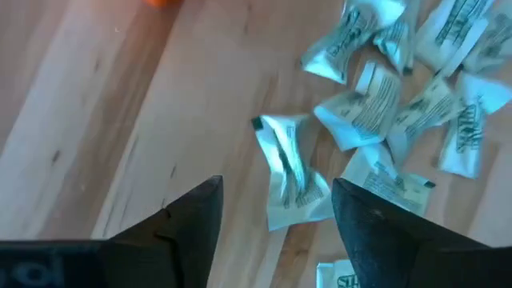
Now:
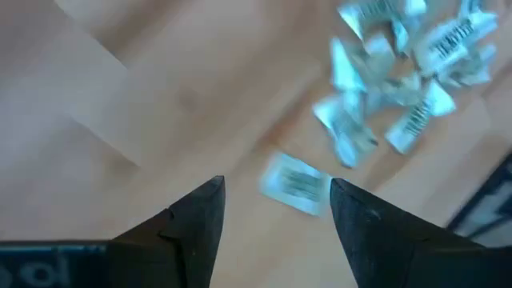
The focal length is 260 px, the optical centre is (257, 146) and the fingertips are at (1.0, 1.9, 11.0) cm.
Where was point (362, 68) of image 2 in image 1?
[363, 115]
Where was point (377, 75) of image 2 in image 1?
[386, 112]
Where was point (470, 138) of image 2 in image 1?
out of view
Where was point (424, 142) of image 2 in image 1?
[497, 148]
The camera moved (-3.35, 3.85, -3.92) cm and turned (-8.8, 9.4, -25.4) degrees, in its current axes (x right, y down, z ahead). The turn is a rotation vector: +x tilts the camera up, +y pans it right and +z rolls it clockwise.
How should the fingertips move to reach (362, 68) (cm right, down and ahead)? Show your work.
Match in image 1: (363, 115)
Lens distortion: small
Corrected for the turn = (363, 115) rotated by (8.8, -9.4, 25.4) degrees = (330, 116)
Shift in y = 116 − 68 = 48 px
Pixels from centre = 116 − 146 = -30 px
Depth = (focal length × move down − pixels from centre × move ahead) ÷ shift = (260 × 3.85 − (-30) × (-3.92)) ÷ 48 = (1001 − 117.6) ÷ 48 = 883.4 ÷ 48 = 18.4 cm
Right of the camera = (x − centre x) × depth ÷ focal length = (362 − 257) × 18.4 ÷ 260 = 7.4 cm
Down from the camera = (y − centre y) × depth ÷ focal length = (68 − 146) × 18.4 ÷ 260 = -5.5 cm
Offset = (right, down, depth) − fingertips = (7.4, -5.5, 18.4) − (1.0, 1.9, 11.0) = (6.4, -7.4, 7.4) cm
Between the fingers? no
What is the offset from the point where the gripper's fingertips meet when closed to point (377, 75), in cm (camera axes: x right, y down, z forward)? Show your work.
Match in image 1: (386, 112)
Lens distortion: small
Corrected for the turn = (386, 112) rotated by (8.8, -9.4, 25.4) degrees = (349, 123)
Shift in y = 123 − 75 = 48 px
Pixels from centre = 123 − 146 = -23 px
Depth = (focal length × move down − pixels from centre × move ahead) ÷ shift = (260 × 3.85 − (-23) × (-3.92)) ÷ 48 = (1001 − 90.16) ÷ 48 = 910.84 ÷ 48 = 19.0 cm
Right of the camera = (x − centre x) × depth ÷ focal length = (377 − 257) × 19.0 ÷ 260 = 8.8 cm
Down from the camera = (y − centre y) × depth ÷ focal length = (75 − 146) × 19.0 ÷ 260 = -5.2 cm
Offset = (right, down, depth) − fingertips = (8.8, -5.2, 19.0) − (1.0, 1.9, 11.0) = (7.8, -7.1, 8.0) cm
Between the fingers? no
